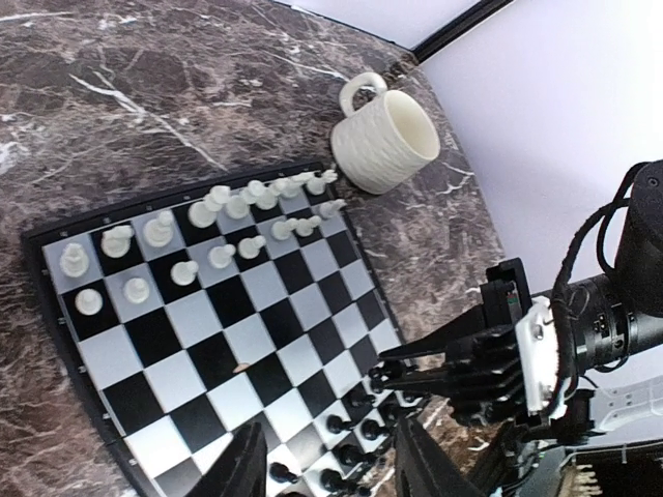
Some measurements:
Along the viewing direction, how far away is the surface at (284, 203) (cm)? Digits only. 30.6
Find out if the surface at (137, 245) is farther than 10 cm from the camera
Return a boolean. True
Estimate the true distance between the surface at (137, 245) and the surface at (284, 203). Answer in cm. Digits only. 13.3
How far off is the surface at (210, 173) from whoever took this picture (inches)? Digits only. 11.4
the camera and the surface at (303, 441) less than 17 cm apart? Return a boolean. False
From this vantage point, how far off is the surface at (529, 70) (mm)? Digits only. 570
